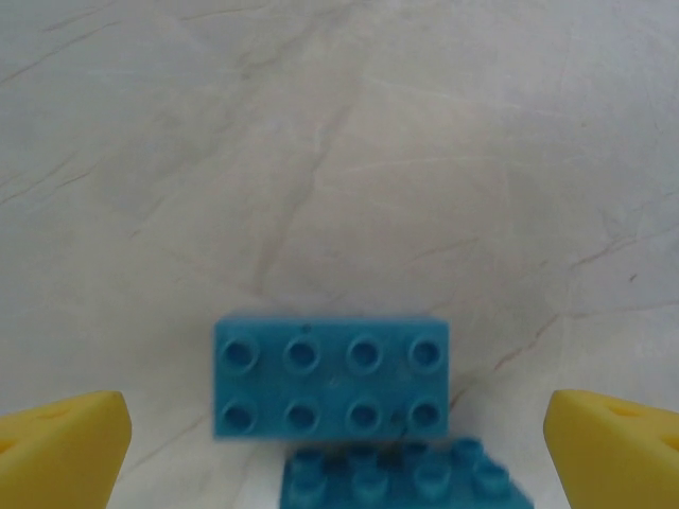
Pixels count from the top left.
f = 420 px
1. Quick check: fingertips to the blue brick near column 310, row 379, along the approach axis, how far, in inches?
Close to 0.7 inches.
